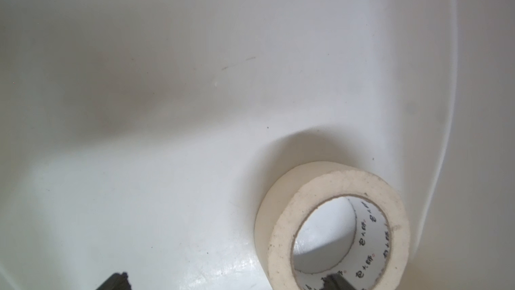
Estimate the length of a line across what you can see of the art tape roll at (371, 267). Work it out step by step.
Physical size: about 11.3 cm
Edges: (262, 265), (404, 210)
Size in the image = sqrt((404 - 262)^2 + (265 - 210)^2) = 152 px
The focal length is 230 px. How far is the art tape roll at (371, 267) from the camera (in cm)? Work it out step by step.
Depth = focal length * physical size / size in the image = 230 * 11.3 / 152 = 17.1 cm
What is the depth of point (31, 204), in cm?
16.5
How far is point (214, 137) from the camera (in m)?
0.18
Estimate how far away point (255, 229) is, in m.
0.19
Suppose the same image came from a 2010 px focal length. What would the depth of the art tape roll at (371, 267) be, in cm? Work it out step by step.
Depth = focal length * physical size / size in the image = 2010 * 11.3 / 152 = 149.4 cm
